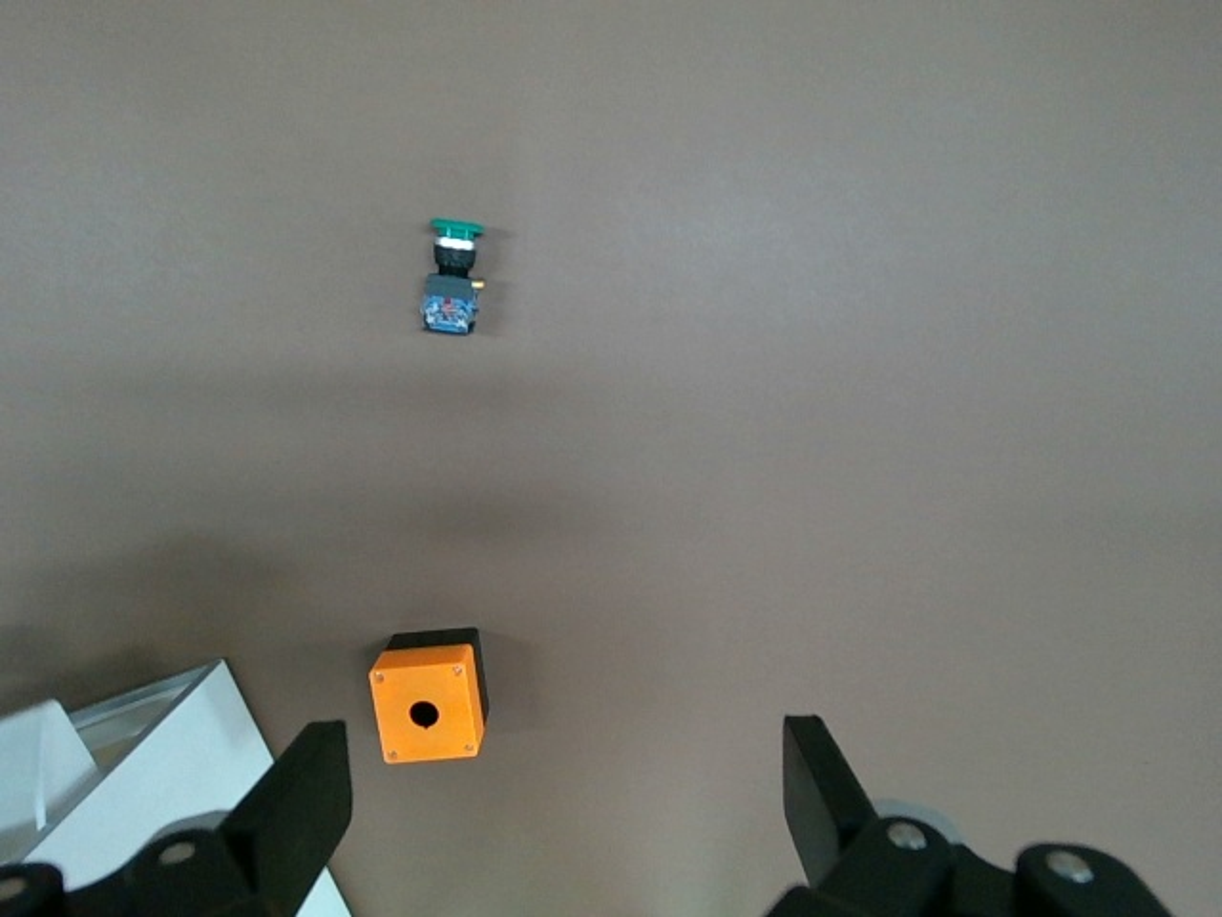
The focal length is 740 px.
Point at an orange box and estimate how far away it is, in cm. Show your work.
Position in the image: (426, 679)
Opposite edges: (422, 634), (436, 759)
Size in pixels = sqrt((436 - 422)^2 + (759 - 634)^2) = 126 px
Physical size: about 9.6 cm
Distance from the camera = focal length * physical size / size in pixels = 740 * 9.6 / 126 = 56.4 cm
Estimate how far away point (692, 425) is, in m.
0.574
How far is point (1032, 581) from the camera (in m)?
0.605
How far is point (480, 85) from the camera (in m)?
0.520
